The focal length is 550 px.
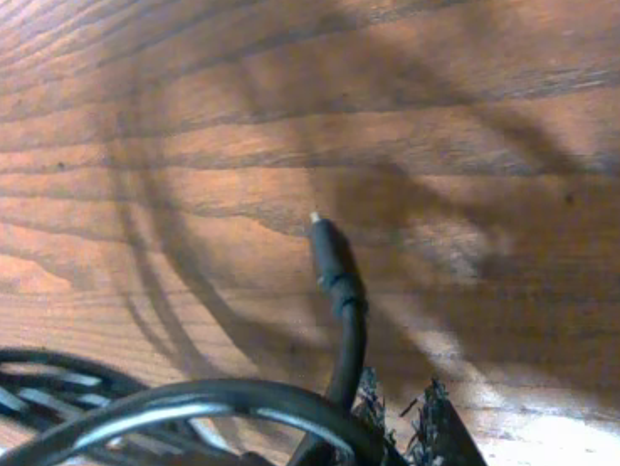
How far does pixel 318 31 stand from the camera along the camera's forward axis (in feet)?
0.42

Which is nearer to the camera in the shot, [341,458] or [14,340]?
[341,458]

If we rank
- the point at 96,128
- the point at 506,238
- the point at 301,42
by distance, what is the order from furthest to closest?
1. the point at 96,128
2. the point at 301,42
3. the point at 506,238

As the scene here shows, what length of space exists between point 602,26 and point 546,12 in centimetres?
1.0

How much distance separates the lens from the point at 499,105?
0.321ft

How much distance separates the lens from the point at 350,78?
0.12 m

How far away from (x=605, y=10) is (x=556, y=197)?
0.103ft

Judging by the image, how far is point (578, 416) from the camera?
0.309ft

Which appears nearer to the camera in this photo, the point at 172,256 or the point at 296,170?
the point at 296,170

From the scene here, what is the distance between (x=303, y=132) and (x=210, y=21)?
4.5 centimetres

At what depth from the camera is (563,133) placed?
0.296 feet

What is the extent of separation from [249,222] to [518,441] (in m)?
0.09

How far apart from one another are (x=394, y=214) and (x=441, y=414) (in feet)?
0.16

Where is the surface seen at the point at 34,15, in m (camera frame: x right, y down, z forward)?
(-0.103, -0.082, 0.226)

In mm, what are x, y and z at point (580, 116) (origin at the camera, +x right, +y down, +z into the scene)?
(46, -20, 88)

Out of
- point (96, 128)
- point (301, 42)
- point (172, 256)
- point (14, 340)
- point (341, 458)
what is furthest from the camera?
point (14, 340)

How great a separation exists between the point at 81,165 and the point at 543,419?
18.5 cm

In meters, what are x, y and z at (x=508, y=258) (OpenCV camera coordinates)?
(0.038, 0.005, 0.101)

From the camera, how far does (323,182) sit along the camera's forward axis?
0.13 meters

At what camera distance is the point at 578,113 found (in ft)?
0.29

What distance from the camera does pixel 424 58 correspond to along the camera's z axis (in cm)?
10.8

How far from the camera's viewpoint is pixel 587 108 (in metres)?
0.09
